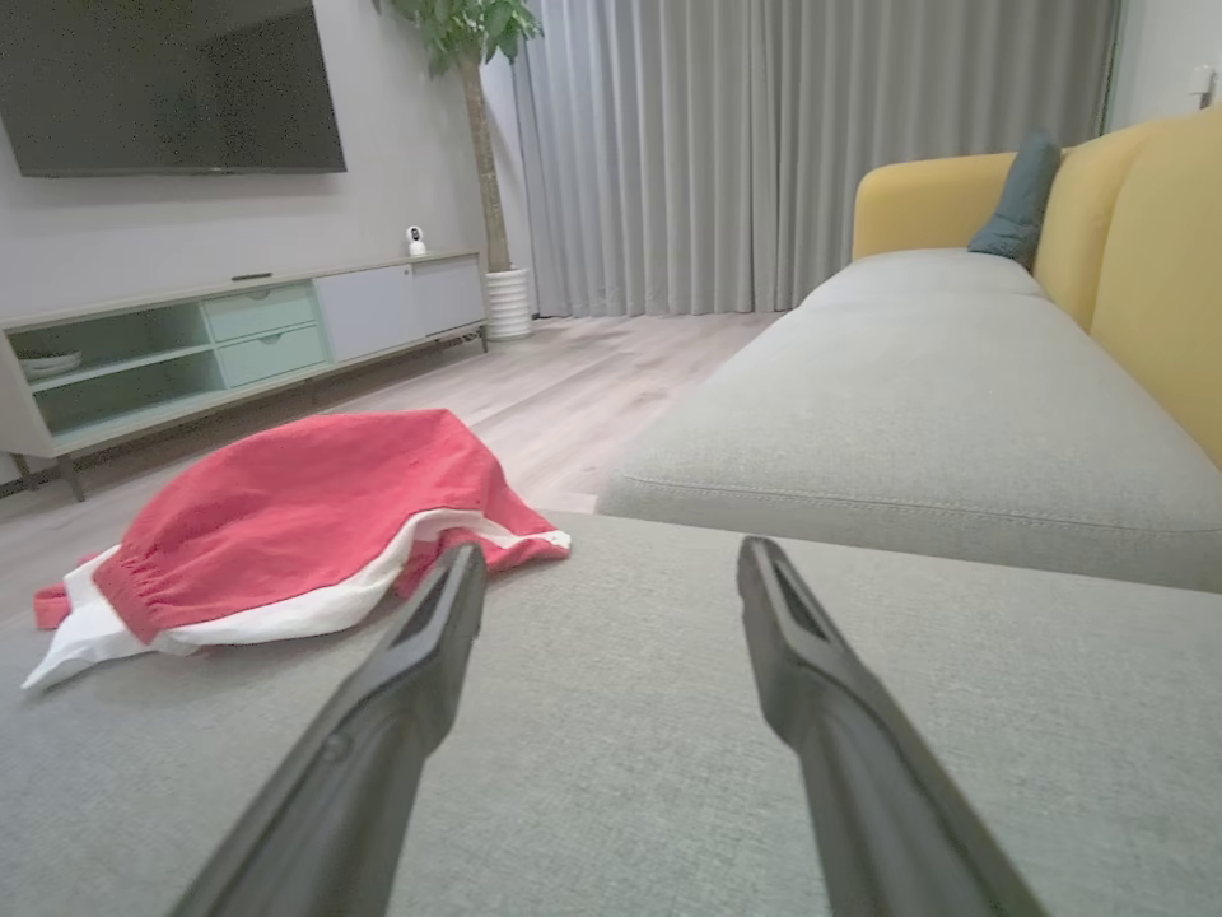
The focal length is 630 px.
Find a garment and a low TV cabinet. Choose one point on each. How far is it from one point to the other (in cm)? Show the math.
Garment: at (295, 522), depth ≈ 36.0 cm
Low TV cabinet: at (219, 345), depth ≈ 205.4 cm
Offset across the image ≈ 122.2 cm
Depth offset = 205.4 − 36.0 = 169.4 cm
Straight-line distance = √(offset across the image² + depth offset²) = √(122.2² + 169.4²) = 208.9 cm
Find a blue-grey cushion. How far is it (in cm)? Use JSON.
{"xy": [1016, 198], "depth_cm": 191.2}
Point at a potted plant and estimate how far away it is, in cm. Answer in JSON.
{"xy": [481, 154], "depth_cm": 332.2}
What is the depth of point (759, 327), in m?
3.203
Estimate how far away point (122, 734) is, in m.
0.285
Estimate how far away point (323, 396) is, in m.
2.674
